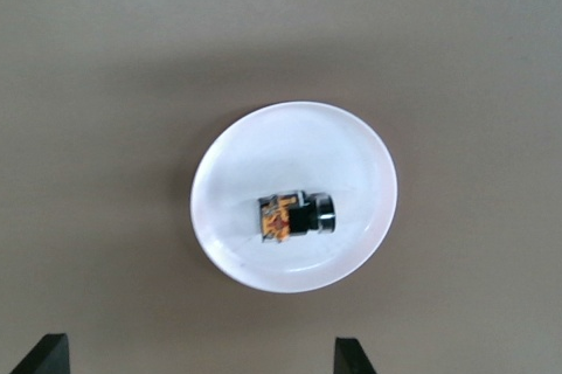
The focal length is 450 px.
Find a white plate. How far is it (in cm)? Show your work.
Pixel: (291, 146)
Opposite edges: (191, 196), (396, 196)
Apparent span = 396 − 191 = 205 px
Physical span ≈ 18.5 cm
Depth = focal length × physical span / apparent span = 450 × 18.5 / 205 = 40.6 cm
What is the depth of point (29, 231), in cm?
42.2
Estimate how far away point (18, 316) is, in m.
0.453
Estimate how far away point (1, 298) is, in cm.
44.5
